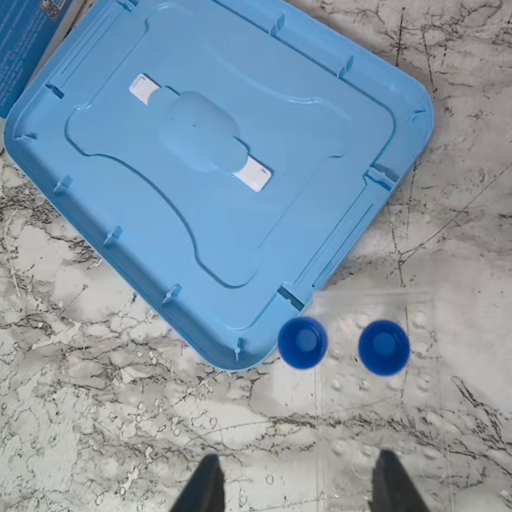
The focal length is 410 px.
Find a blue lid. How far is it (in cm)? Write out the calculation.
Location: (211, 131)
Opposite edges: (113, 267), (306, 15)
Size in the image = √((306 − 113)² + (267 − 15)²) = 317 px
Actual size ≈ 25.2 cm
Depth = focal length × actual size ÷ size in the image = 410 × 25.2 ÷ 317 = 32.6 cm
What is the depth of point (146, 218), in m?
0.34
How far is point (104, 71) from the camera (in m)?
0.38
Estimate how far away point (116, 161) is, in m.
0.35
